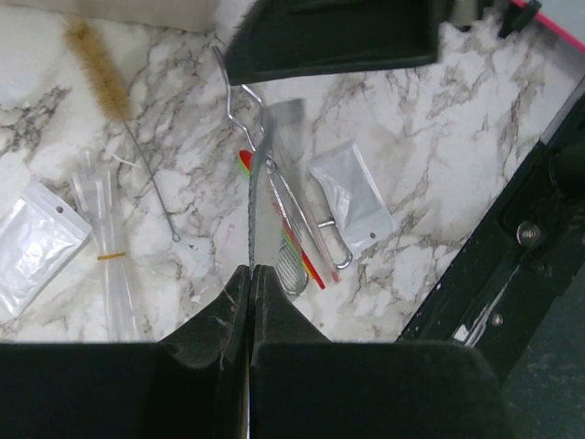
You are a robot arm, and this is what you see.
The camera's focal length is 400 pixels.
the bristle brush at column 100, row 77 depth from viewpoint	13 inches
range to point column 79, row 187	13 inches
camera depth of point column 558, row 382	17 inches
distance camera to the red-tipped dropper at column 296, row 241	14 inches
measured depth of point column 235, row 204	14 inches
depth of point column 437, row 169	16 inches
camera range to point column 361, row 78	16 inches
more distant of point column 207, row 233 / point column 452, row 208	point column 452, row 208
